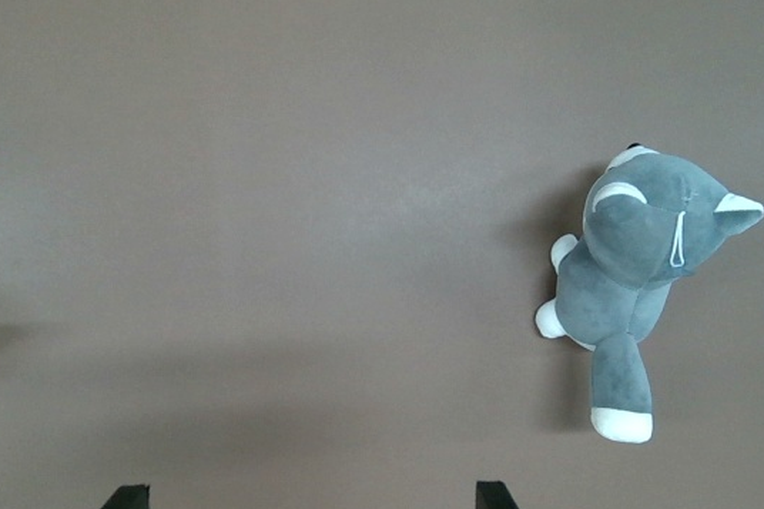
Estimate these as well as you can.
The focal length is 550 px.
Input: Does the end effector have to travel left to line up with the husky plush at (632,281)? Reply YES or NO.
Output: NO
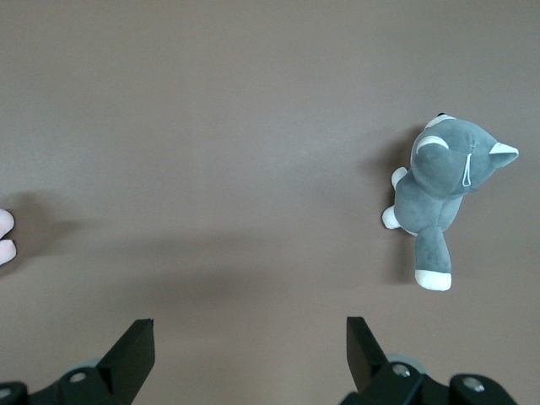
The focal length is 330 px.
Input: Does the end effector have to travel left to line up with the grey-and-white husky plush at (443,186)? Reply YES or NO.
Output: NO
